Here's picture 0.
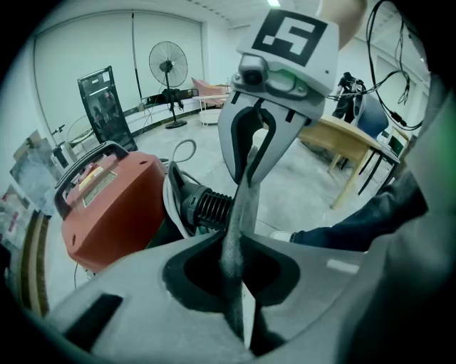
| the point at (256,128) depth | 0.176 metres |
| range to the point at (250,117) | 0.130 metres |
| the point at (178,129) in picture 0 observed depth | 1.591 metres |
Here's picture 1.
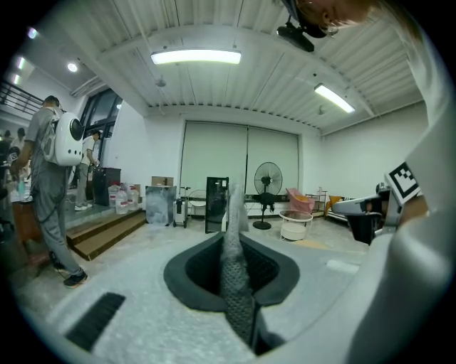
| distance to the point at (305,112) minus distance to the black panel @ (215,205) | 0.404 metres |
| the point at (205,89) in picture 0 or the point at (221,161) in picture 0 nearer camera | the point at (221,161) in picture 0 |
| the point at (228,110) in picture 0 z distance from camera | 0.120 metres |
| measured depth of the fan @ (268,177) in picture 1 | 2.274 metres |
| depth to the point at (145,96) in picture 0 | 1.511 metres |
